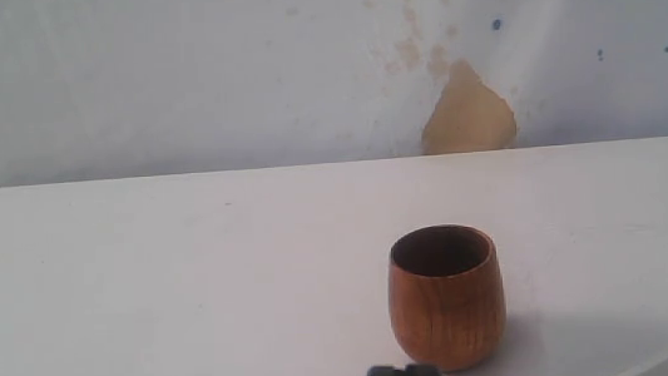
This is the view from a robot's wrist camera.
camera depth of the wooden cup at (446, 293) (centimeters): 36
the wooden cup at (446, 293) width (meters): 0.07
